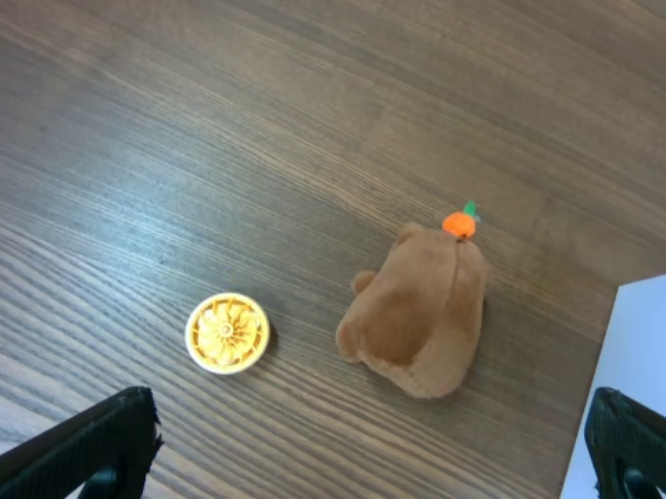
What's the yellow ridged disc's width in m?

0.05 m

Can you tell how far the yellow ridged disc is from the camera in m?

0.28 m

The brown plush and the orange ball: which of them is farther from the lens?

the orange ball

